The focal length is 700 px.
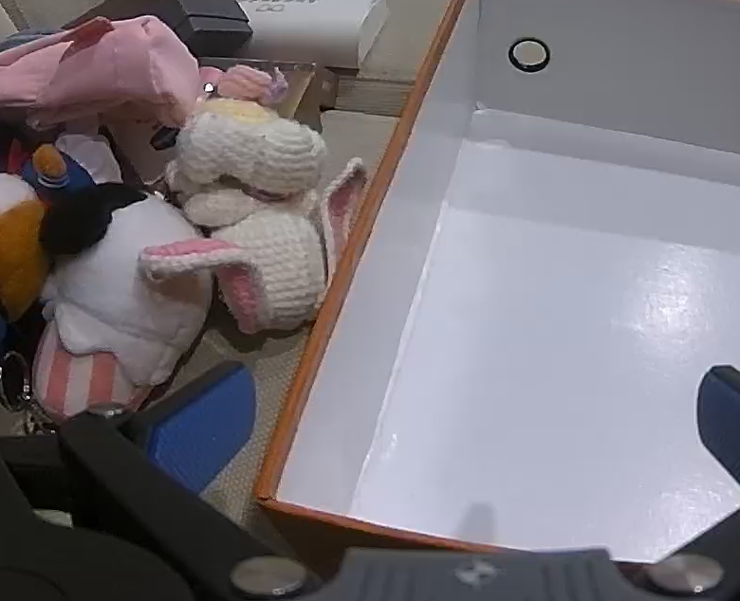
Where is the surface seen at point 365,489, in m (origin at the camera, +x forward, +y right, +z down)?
(0.292, -0.003, 0.079)

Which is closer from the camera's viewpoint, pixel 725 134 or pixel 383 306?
pixel 383 306

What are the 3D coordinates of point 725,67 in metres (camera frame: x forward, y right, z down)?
(0.336, 0.190, -0.123)

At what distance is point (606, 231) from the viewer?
354mm

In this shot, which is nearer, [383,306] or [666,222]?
[383,306]

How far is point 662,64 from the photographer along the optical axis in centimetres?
34.9

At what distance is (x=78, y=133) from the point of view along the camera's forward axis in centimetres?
29.9

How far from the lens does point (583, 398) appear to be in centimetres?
30.4

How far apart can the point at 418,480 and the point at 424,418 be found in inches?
1.13

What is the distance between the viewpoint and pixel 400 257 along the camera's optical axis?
0.30 metres

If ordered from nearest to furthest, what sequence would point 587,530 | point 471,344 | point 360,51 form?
point 587,530 < point 471,344 < point 360,51

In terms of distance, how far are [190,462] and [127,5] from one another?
0.48 m

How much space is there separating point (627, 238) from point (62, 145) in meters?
0.28

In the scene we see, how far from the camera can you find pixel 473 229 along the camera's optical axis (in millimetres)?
363

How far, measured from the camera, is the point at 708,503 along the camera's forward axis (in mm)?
267

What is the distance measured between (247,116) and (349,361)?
123 millimetres

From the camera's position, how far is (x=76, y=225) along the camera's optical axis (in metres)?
0.27

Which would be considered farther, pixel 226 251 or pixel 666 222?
pixel 666 222

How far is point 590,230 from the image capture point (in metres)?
0.36

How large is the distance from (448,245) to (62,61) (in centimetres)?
20.7

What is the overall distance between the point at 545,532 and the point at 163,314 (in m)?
0.18

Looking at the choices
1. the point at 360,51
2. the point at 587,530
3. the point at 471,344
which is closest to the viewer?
the point at 587,530

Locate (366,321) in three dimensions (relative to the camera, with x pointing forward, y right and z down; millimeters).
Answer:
(263, -1, 8)
